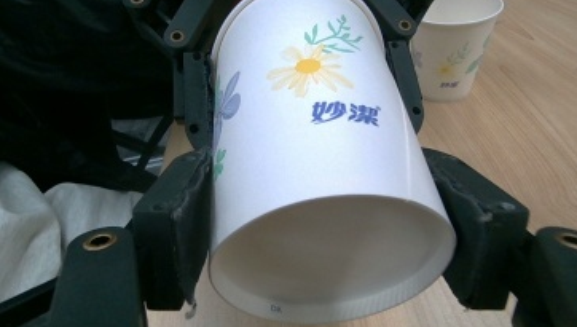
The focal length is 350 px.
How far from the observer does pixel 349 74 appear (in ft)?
0.260

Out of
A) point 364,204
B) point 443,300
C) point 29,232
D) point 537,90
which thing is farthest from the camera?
point 537,90

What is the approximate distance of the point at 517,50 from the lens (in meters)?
0.360

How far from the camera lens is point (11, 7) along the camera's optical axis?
24.5 centimetres

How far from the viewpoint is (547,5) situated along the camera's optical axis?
1.356ft

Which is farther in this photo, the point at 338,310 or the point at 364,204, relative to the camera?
the point at 338,310

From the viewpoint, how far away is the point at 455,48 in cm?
27.8

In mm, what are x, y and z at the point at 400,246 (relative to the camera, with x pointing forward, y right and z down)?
(73, 24, 17)

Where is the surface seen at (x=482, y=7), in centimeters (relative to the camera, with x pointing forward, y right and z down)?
(29.3, 16.5, -13.3)

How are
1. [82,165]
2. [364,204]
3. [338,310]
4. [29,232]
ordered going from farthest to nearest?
[82,165] → [29,232] → [338,310] → [364,204]

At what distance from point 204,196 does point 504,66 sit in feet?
1.216

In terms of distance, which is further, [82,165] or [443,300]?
[82,165]

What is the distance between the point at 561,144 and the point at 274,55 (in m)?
0.278

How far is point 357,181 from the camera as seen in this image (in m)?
0.062

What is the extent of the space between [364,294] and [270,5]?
3.14 inches

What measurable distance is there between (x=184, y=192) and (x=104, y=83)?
276mm

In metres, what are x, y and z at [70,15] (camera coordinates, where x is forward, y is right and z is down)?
(0.247, -0.159, -0.109)

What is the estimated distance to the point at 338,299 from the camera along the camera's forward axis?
8.5 cm

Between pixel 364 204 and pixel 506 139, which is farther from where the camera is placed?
pixel 506 139

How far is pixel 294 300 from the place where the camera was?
0.084m

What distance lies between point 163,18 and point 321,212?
126 millimetres

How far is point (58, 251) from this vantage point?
0.868 feet

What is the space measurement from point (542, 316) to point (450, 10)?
1.047 ft
